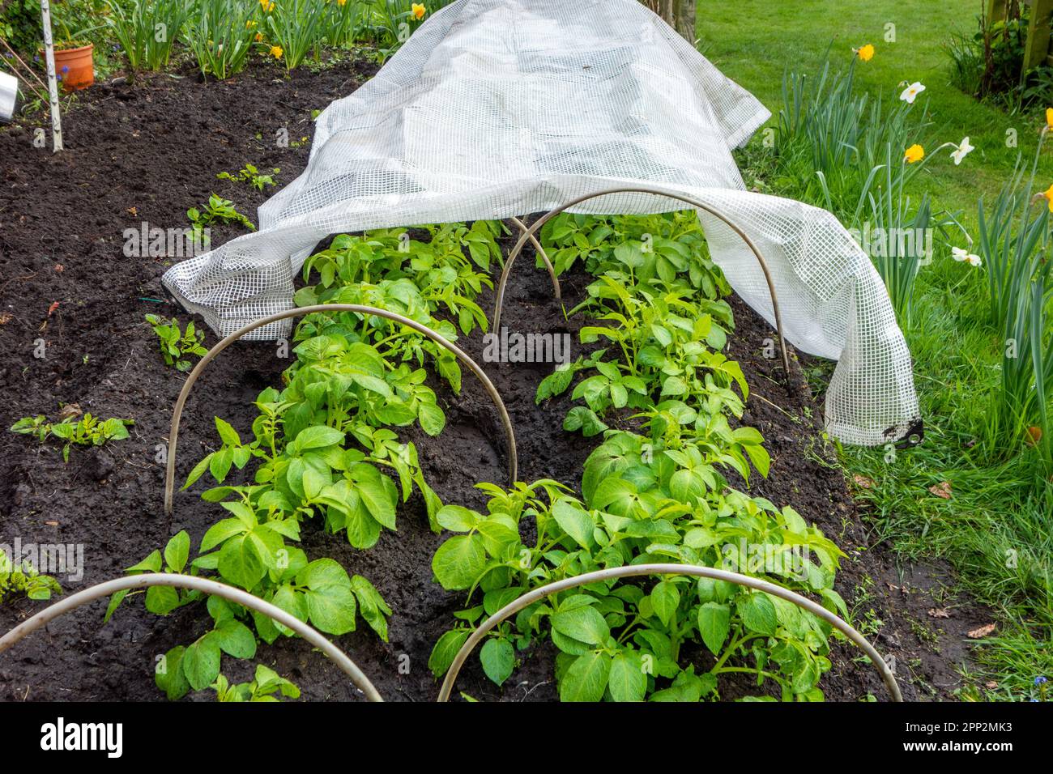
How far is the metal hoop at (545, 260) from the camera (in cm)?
285.6
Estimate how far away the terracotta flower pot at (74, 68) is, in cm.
455.5
